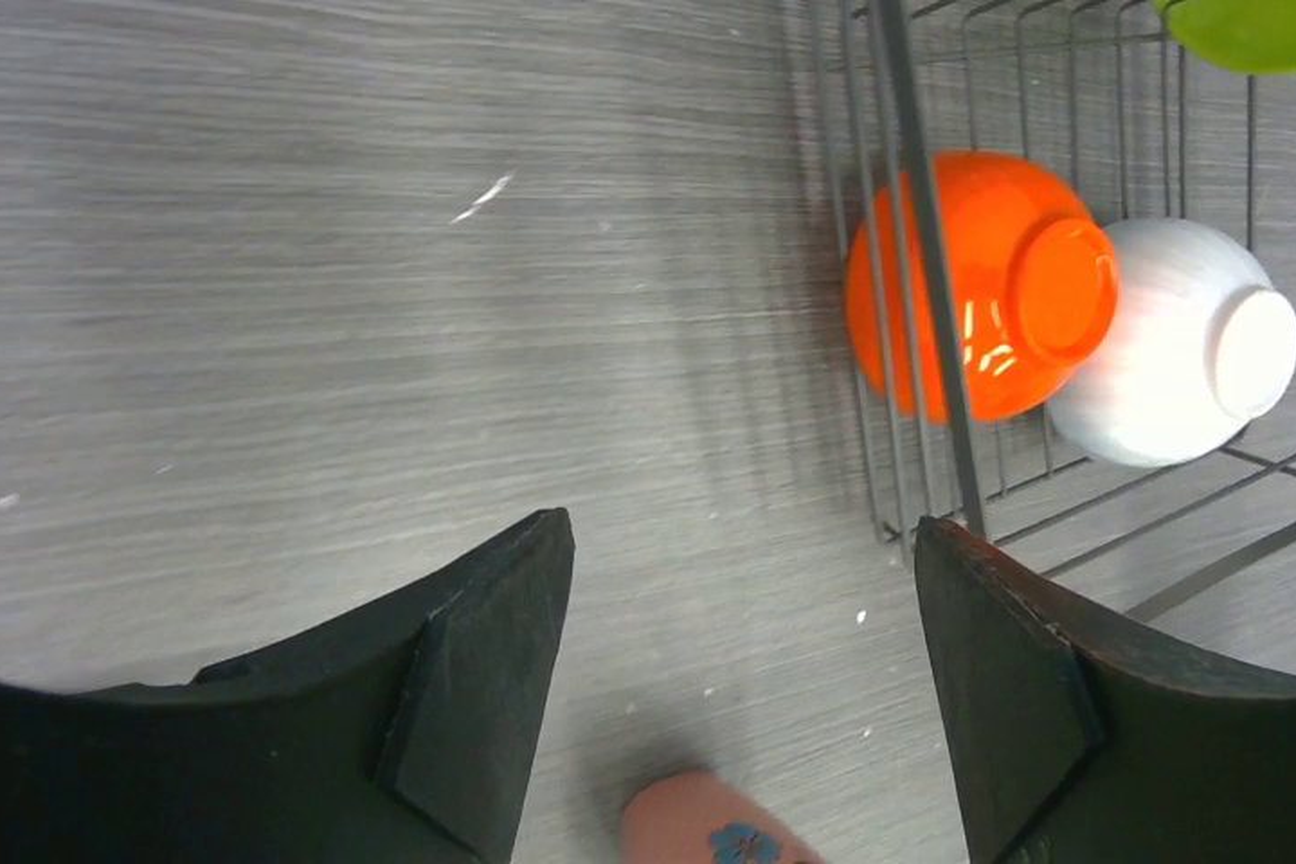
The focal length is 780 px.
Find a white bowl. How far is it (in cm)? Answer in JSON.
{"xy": [1185, 373], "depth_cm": 31.7}
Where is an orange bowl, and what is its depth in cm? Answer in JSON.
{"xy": [1026, 243], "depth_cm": 26.4}
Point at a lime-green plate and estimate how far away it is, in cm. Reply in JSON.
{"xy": [1266, 36], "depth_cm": 31.9}
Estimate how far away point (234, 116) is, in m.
0.224
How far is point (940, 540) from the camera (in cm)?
13.2
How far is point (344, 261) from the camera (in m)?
0.243
